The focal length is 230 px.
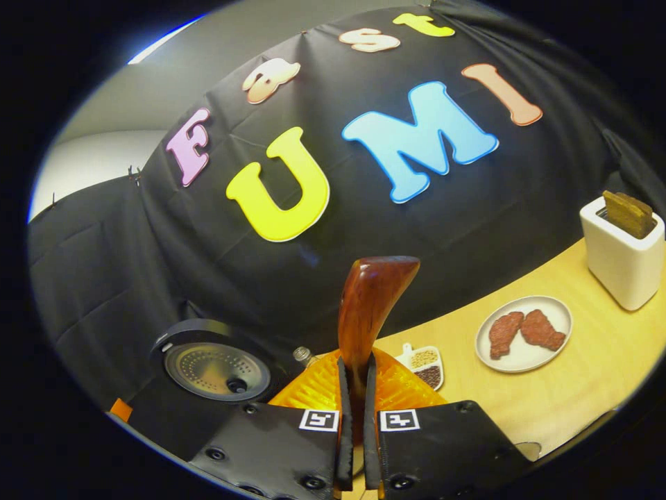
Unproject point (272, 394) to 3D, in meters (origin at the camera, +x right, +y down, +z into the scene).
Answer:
(-0.123, 0.300, 0.321)

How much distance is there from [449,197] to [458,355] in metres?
0.455

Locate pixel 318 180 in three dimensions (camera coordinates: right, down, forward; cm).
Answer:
(-4.3, -22.1, 59.7)

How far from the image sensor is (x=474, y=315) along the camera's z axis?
1.498 feet

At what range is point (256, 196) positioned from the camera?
0.663 m

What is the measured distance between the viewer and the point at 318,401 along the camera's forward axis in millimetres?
77

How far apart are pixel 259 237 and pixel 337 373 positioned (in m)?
0.648

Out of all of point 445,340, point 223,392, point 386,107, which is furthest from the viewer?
point 386,107

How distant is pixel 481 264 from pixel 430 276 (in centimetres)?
16.5

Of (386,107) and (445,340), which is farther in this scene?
(386,107)

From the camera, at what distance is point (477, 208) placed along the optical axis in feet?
1.676

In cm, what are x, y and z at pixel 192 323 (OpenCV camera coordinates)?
(-21.8, 12.2, 27.1)

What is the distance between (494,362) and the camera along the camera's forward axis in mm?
279

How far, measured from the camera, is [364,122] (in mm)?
535

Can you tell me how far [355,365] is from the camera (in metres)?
0.105

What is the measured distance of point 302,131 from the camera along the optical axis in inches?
22.87

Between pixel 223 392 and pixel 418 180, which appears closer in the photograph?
pixel 223 392

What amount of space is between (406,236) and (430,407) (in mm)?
567

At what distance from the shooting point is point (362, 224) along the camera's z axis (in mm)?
613

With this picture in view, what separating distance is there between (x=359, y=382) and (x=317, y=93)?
0.791m

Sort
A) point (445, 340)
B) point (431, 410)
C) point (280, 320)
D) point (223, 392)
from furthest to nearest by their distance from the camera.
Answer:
1. point (280, 320)
2. point (445, 340)
3. point (223, 392)
4. point (431, 410)

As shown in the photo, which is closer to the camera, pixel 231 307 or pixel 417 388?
pixel 417 388

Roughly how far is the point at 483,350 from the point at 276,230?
0.655m
